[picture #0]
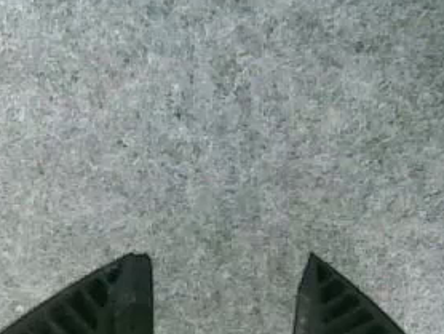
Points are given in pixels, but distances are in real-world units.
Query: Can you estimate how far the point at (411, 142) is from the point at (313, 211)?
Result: 3.6 centimetres.
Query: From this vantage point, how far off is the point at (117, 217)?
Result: 22.7 centimetres.
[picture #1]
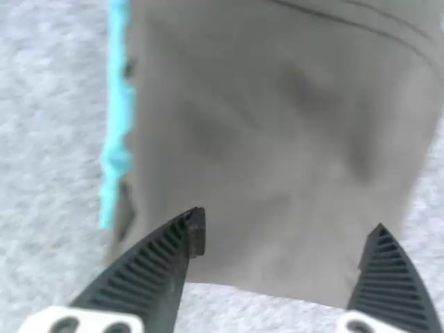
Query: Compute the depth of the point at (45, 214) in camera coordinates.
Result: 19.0 centimetres.
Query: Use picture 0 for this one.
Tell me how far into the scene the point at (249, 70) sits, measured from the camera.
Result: 20.9 centimetres.
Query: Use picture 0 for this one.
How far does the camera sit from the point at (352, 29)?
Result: 20.4 centimetres.
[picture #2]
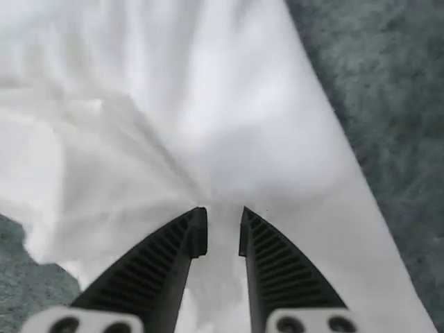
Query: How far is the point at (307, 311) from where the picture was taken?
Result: 7.6 centimetres.
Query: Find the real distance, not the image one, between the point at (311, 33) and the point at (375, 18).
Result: 2.0 centimetres.
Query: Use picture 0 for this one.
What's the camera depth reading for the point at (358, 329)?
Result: 11.1 centimetres.
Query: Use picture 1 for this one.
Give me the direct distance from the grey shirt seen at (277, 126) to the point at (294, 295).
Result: 11.9 centimetres.
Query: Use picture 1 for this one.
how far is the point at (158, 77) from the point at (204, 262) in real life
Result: 11.9 centimetres.
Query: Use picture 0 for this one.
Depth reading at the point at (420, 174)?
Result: 22.3 centimetres.
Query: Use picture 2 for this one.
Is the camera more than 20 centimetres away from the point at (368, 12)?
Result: No.
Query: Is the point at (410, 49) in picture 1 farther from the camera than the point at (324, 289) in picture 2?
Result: Yes.
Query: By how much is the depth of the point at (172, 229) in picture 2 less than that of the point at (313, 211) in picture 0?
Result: 11.6 centimetres.
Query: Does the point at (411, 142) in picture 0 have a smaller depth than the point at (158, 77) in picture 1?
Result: No.
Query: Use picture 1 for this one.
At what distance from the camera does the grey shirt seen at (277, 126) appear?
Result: 18.2 centimetres.
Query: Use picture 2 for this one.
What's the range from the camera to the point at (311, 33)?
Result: 10.0 centimetres.
